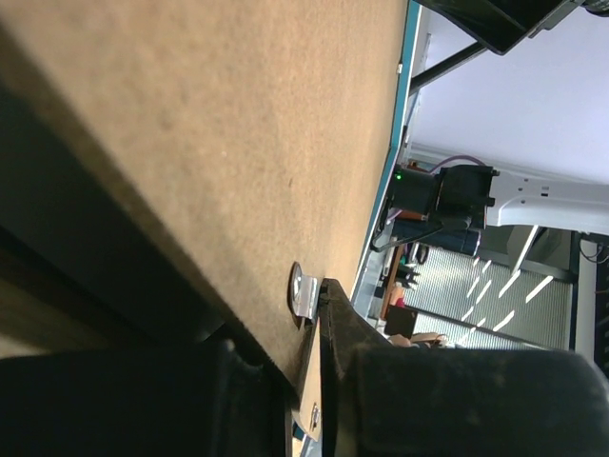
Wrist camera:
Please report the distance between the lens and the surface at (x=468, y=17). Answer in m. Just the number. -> 0.27
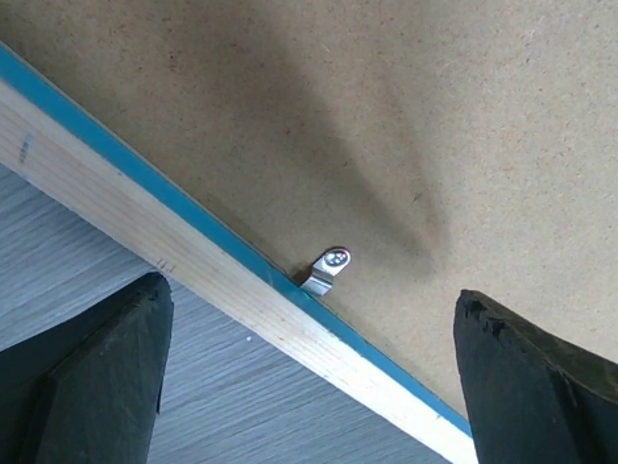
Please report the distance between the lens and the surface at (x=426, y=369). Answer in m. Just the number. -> 0.20
